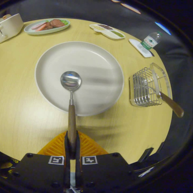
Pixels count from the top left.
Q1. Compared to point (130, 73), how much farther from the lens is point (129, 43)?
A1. ~7.8 cm.

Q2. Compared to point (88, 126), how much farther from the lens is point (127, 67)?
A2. ~9.2 cm.

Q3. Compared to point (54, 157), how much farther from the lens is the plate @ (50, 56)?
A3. ~12.4 cm.

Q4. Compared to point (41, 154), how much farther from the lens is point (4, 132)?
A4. ~4.8 cm.

